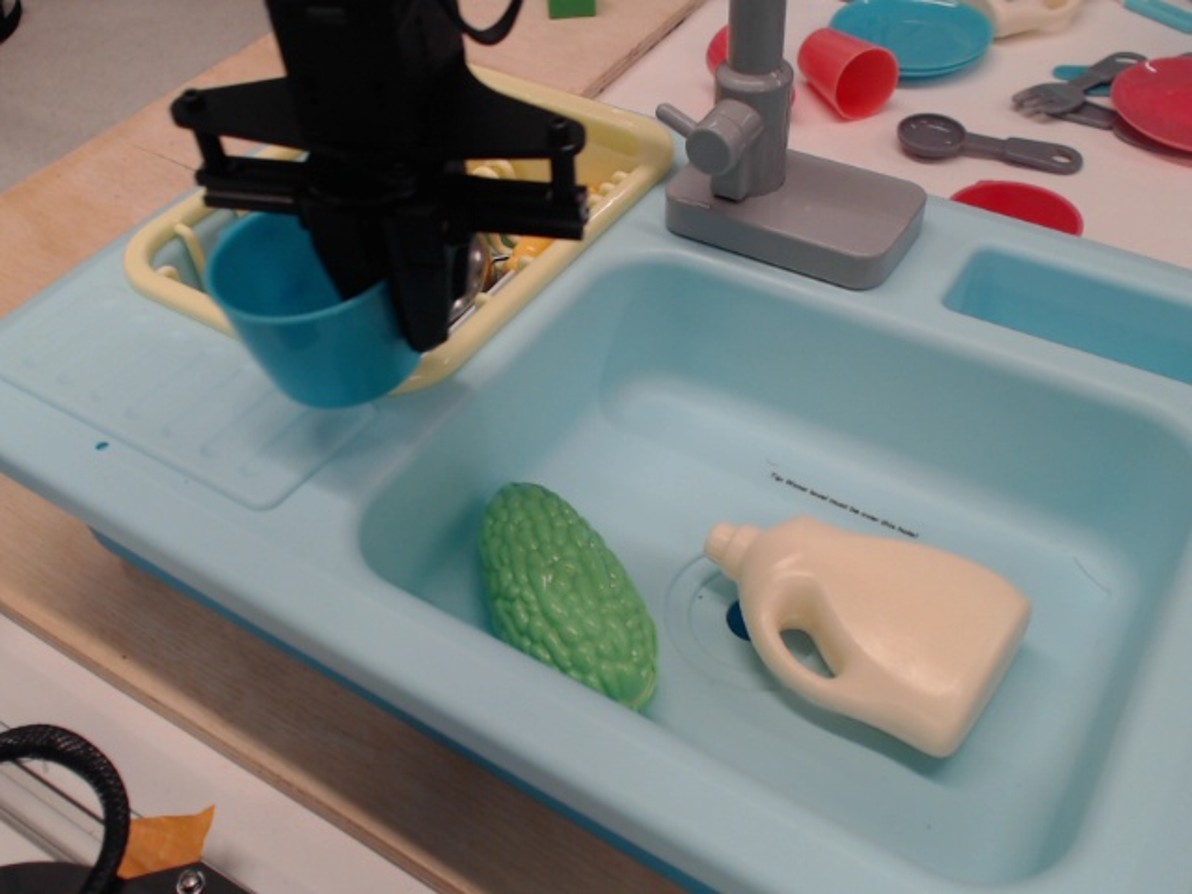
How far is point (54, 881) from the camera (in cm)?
26.5
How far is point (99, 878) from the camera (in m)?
0.27
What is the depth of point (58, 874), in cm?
26.6
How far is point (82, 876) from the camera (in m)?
0.27
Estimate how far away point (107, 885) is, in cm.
26.4
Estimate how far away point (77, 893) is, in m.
0.26
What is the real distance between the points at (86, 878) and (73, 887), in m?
0.003
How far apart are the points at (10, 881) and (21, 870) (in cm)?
0.3
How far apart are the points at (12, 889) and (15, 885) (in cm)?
0.1
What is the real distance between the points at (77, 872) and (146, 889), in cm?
1.8
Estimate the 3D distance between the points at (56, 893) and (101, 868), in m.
0.01
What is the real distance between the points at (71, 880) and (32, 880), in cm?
0.9
